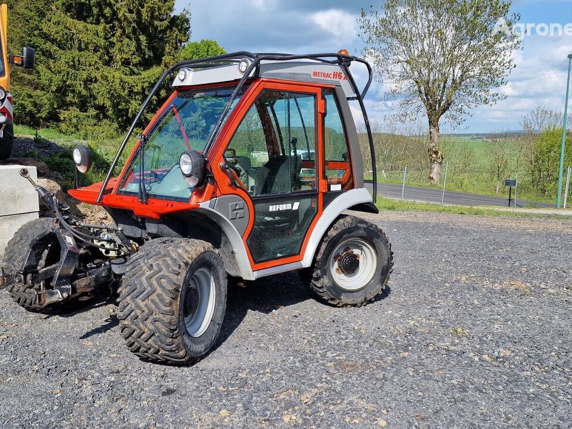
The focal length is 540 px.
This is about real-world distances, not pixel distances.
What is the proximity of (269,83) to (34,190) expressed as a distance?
11.6 feet

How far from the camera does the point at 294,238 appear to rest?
468cm

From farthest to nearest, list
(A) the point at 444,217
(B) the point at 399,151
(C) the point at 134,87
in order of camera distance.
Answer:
1. (B) the point at 399,151
2. (C) the point at 134,87
3. (A) the point at 444,217

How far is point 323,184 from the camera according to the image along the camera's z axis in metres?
4.82

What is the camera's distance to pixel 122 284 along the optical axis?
11.6 feet

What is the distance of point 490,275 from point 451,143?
1296 inches

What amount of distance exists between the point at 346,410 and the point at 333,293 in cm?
184

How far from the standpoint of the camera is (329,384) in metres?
3.56

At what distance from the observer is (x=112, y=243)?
13.7ft

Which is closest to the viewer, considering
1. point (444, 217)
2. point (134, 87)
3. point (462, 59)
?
point (444, 217)

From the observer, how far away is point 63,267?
3716 mm

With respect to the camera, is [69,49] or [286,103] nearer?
[286,103]

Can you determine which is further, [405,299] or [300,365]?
[405,299]

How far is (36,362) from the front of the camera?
3.63 meters

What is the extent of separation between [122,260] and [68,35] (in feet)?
56.8

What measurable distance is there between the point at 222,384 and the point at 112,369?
77 cm

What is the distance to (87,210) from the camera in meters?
7.94

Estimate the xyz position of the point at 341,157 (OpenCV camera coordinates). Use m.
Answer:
(0.52, -0.54, 5.07)

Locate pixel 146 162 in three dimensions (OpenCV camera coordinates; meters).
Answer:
(-1.17, -0.44, 4.42)

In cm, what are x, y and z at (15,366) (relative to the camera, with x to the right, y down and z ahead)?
(-184, 104, 356)

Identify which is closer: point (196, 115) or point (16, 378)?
point (16, 378)

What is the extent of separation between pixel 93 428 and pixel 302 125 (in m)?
2.95

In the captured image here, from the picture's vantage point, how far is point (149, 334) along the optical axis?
136 inches
